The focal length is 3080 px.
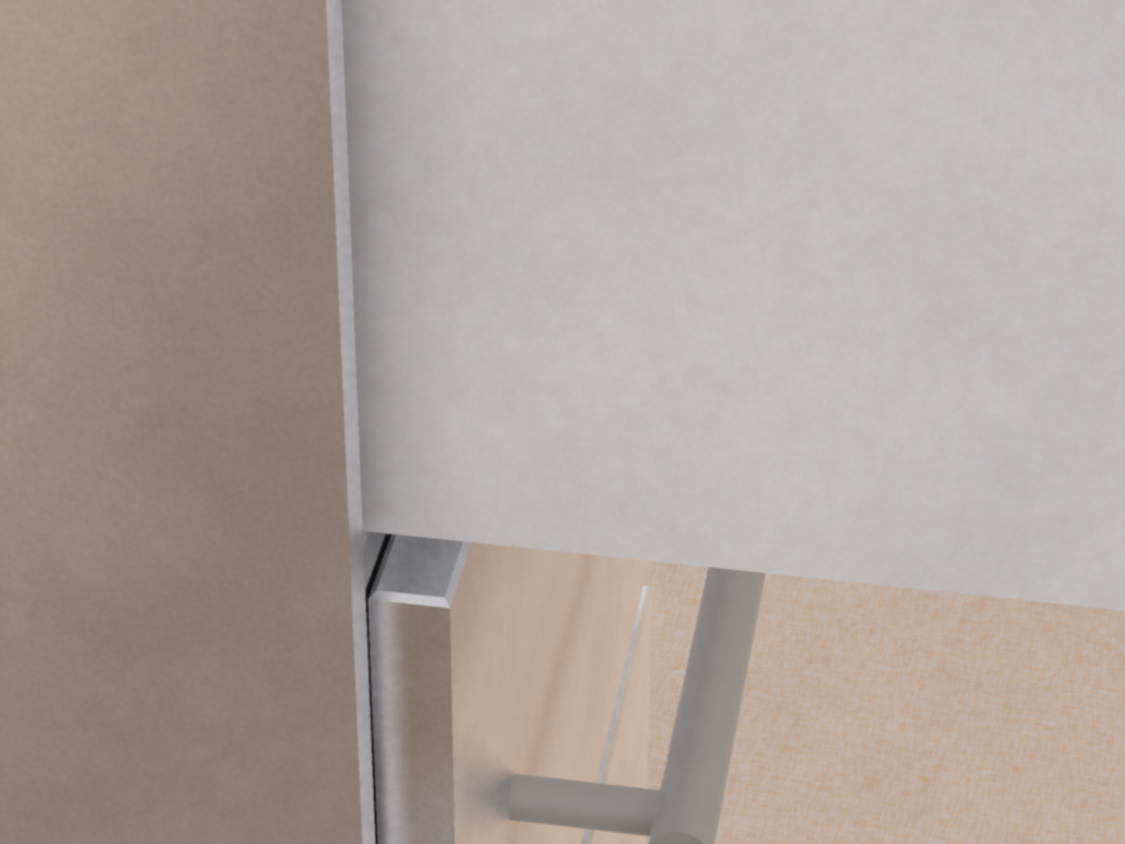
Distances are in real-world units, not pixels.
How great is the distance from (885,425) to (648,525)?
0.125ft

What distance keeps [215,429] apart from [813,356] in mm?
81

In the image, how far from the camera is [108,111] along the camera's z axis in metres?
0.392

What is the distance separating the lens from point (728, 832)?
217.2cm

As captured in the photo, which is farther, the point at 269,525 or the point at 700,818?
the point at 700,818

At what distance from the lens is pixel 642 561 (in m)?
0.697

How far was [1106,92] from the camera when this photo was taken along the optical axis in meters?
0.382

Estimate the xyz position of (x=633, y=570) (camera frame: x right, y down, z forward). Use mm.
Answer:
(16, 33, 680)

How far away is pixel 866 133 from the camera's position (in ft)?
1.284

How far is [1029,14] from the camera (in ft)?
1.241

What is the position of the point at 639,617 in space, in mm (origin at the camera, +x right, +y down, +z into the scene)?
(18, 45, 713)

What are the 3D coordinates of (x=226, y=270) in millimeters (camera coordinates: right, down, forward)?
(-44, -20, 403)

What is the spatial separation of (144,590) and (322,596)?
26 millimetres

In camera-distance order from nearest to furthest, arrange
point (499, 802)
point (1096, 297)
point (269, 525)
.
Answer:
1. point (1096, 297)
2. point (269, 525)
3. point (499, 802)

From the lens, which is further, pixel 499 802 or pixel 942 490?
pixel 499 802

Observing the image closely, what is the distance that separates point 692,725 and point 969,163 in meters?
0.169

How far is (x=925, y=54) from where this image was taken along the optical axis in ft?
1.259

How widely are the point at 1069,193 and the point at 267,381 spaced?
108 mm

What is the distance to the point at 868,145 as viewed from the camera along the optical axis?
39.2 cm

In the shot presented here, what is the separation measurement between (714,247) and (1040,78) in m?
0.049

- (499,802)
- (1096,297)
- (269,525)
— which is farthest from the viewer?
(499,802)

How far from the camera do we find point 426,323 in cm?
41.9

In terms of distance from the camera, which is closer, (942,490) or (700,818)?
(942,490)
